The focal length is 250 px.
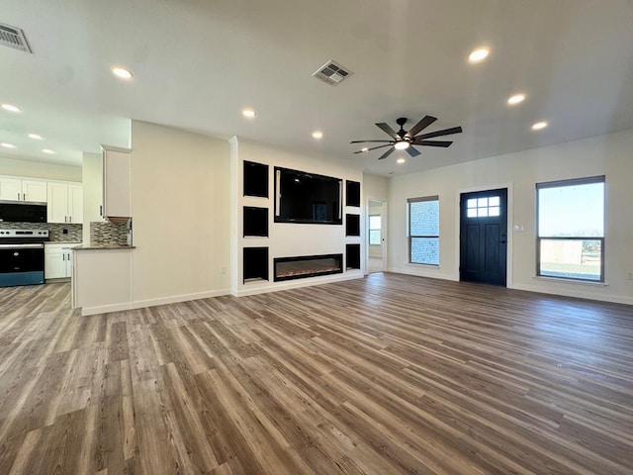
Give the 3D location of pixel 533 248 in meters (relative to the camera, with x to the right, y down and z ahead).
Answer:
(4.52, 0.24, 5.29)

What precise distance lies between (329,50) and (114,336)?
151 inches

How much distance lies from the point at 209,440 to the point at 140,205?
3.82 metres

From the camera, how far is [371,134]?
451 cm

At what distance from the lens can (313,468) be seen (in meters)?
1.25

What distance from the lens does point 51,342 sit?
2723 mm

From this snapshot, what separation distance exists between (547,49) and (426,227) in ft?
16.5

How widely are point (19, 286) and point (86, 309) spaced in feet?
11.7

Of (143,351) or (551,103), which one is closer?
(143,351)

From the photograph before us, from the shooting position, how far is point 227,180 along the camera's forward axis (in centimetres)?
493

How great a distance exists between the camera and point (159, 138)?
4.24 meters

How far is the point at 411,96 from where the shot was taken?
328 centimetres

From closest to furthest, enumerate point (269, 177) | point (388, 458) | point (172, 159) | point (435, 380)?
point (388, 458) → point (435, 380) → point (172, 159) → point (269, 177)

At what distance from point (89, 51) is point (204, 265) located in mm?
3196

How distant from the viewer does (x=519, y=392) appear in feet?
6.14

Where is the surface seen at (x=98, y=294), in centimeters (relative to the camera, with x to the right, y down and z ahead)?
(-321, 84, 374)

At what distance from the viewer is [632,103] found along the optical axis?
11.1 feet

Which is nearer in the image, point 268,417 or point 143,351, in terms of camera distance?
point 268,417

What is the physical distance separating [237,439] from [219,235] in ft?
12.7

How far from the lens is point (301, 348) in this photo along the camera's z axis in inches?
102

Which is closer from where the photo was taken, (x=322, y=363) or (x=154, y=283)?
(x=322, y=363)

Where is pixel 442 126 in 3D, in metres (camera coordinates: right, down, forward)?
(2.09, -1.84, 4.20)

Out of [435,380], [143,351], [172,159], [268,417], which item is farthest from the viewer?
[172,159]
